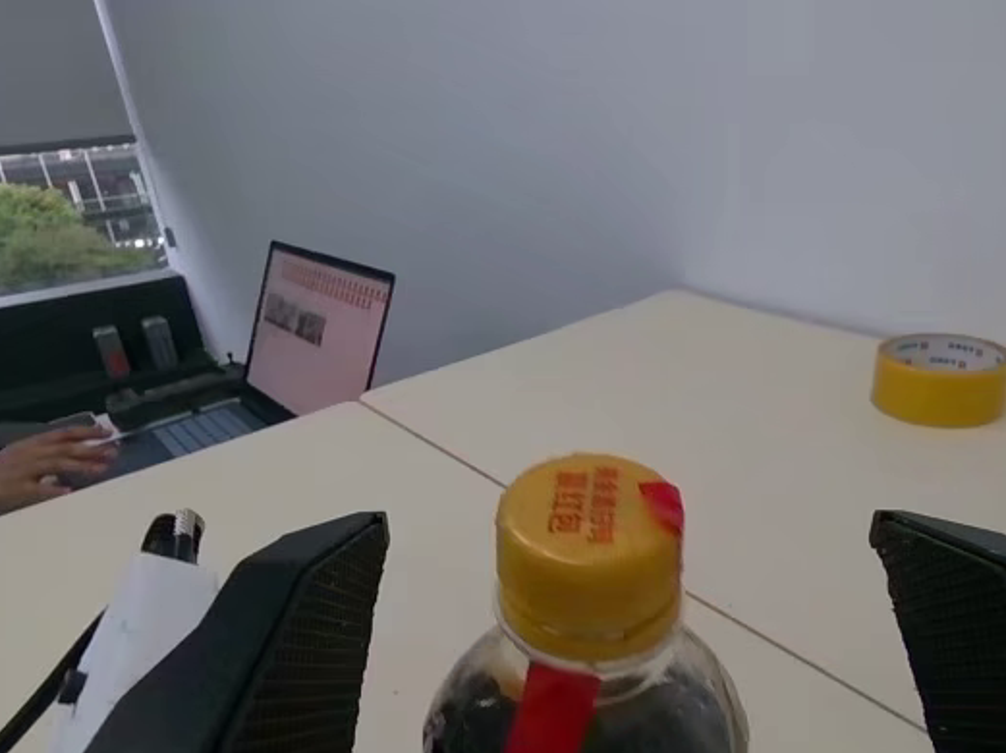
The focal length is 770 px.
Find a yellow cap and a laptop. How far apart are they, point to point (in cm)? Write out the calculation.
Yellow cap: at (589, 555), depth ≈ 10.0 cm
Laptop: at (323, 307), depth ≈ 92.5 cm
Difference across the image ≈ 35.1 cm
Depth difference = 92.5 - 10.0 = 82.5 cm
Total distance = √(difference across the image² + depth difference²) = √(35.1² + 82.5²) = 89.7 cm
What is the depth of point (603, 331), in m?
0.76
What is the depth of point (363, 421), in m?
0.61
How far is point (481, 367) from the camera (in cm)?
70.3
